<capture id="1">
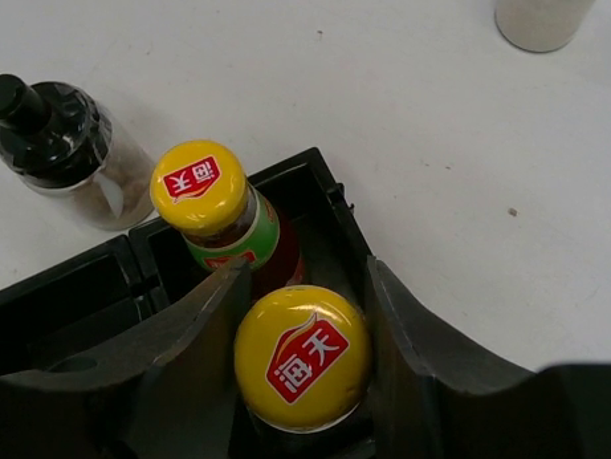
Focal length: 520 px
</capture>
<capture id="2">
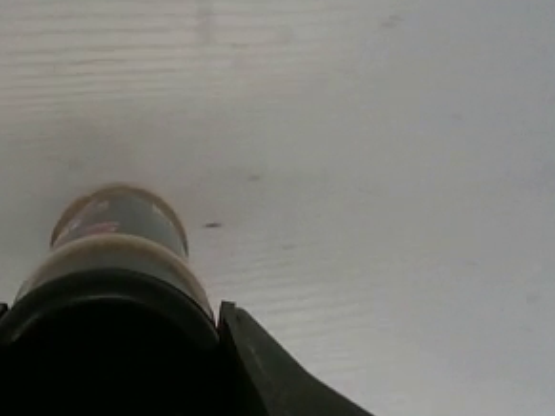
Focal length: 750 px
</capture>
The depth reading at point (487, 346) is 287 mm.
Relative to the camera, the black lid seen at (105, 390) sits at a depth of 117 mm.
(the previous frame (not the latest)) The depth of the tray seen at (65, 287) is 309 mm.
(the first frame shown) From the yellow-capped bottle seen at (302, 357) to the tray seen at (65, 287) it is 237 mm.
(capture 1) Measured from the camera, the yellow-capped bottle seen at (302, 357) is 117 mm away.
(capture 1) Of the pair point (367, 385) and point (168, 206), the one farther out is point (168, 206).
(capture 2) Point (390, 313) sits 278 mm from the camera.
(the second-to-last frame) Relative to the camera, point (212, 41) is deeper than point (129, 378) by 358 mm.
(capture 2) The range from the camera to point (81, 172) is 248 mm.
